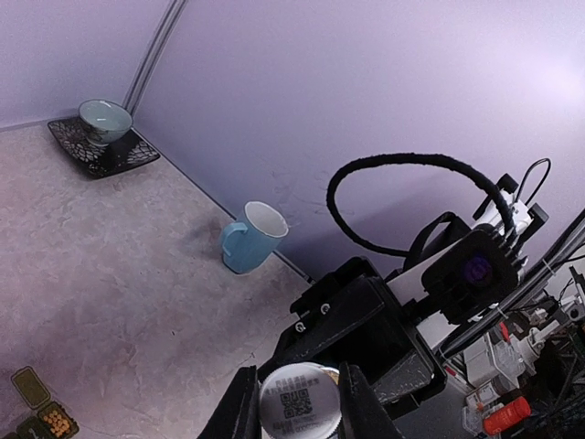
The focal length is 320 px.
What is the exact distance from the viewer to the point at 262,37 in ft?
2.005

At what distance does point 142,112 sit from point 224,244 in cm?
52.9

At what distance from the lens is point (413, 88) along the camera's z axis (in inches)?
21.62

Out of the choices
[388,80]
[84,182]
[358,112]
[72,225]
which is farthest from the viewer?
[358,112]

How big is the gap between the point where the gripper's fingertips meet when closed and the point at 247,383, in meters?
0.021

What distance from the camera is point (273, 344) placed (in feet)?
1.579

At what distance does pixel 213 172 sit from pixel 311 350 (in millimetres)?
682

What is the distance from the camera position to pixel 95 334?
324 millimetres

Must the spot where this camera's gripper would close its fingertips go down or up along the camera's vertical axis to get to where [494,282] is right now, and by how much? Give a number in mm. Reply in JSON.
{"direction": "up", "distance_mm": 22}

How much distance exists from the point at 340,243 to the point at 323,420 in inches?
25.07

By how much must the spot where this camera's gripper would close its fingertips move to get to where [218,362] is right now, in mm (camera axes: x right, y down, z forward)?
(-104, 142, 307)

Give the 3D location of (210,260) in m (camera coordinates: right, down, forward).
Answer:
(-0.143, 0.069, 0.545)

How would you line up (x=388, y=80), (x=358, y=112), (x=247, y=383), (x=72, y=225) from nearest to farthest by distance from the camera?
(x=247, y=383) < (x=72, y=225) < (x=388, y=80) < (x=358, y=112)

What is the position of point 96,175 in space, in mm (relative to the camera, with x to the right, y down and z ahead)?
(-354, -80, 502)

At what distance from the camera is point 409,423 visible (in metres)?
0.489

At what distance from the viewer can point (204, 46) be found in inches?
25.92

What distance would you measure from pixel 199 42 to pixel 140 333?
2.079ft

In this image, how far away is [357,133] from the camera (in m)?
0.616

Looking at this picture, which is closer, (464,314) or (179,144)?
(464,314)

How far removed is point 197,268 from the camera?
1.675 feet

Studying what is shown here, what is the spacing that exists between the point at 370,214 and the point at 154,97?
614 mm

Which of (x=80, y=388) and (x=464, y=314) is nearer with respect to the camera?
(x=464, y=314)

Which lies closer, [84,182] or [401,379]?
[401,379]

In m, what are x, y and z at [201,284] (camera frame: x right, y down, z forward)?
(-0.145, 0.102, 0.489)

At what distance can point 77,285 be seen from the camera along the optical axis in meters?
0.351

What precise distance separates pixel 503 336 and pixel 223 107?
0.962m

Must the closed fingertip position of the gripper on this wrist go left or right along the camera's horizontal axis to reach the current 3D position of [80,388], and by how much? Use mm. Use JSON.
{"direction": "left", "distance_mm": 232}
